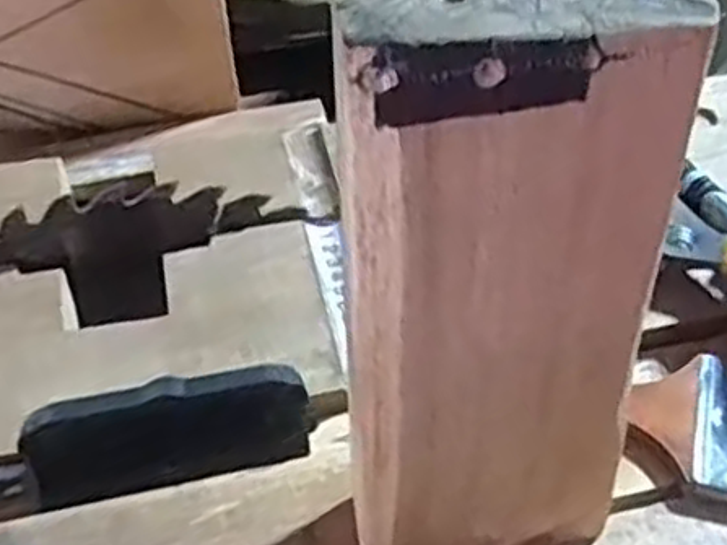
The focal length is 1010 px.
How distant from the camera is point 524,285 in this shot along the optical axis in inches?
11.70

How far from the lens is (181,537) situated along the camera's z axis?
1.372 feet

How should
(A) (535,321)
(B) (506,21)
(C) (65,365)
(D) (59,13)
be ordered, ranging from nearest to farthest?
(B) (506,21) → (A) (535,321) → (C) (65,365) → (D) (59,13)

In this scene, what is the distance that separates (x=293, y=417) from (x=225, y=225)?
0.428 feet

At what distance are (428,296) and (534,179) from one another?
4.9 cm

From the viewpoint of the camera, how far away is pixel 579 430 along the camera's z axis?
0.35m

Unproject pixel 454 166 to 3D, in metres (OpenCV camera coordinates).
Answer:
(0.024, -0.028, 0.263)

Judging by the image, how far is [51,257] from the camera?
0.54 meters

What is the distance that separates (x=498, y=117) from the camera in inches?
10.07

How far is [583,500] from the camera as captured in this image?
38.3 cm

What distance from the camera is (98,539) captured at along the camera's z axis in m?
0.42

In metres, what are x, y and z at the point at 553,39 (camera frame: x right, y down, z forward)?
(0.047, -0.057, 0.241)

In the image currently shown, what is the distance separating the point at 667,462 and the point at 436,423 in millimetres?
135

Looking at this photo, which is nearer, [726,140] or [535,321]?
[535,321]

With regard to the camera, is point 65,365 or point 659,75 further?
point 65,365

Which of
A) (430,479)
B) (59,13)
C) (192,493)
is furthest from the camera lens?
(59,13)

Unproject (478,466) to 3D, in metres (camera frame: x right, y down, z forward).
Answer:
(0.042, 0.069, 0.363)

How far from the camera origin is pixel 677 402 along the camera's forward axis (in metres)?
0.44

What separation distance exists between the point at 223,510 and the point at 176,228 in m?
0.16

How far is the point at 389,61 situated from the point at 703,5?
0.273ft

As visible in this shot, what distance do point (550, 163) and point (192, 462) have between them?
0.24m

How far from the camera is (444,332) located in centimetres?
30.8

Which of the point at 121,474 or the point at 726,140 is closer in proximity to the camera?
the point at 121,474
